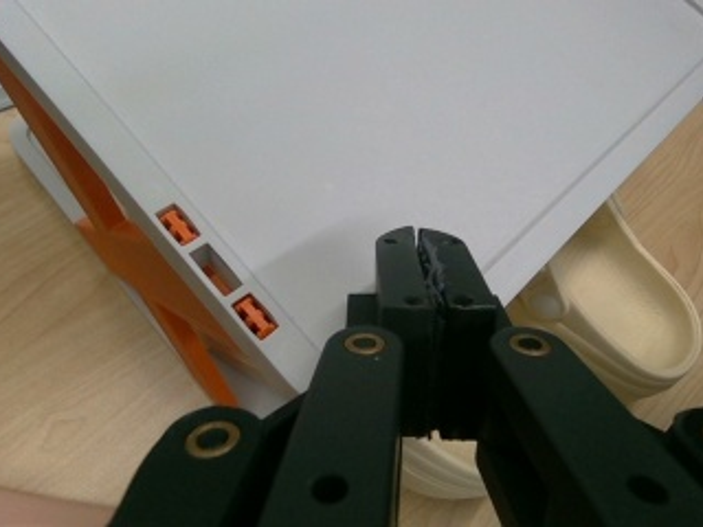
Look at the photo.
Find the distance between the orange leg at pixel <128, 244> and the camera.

around 0.158 m

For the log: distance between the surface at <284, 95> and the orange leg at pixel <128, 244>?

around 0.075 m

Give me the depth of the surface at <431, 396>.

around 0.082 m

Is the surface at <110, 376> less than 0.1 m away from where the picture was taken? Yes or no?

no

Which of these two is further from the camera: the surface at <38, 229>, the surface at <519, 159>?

the surface at <38, 229>

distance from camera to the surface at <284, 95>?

around 0.125 m

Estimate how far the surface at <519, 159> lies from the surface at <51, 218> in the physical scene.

around 0.260 m

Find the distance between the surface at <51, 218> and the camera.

around 0.276 m

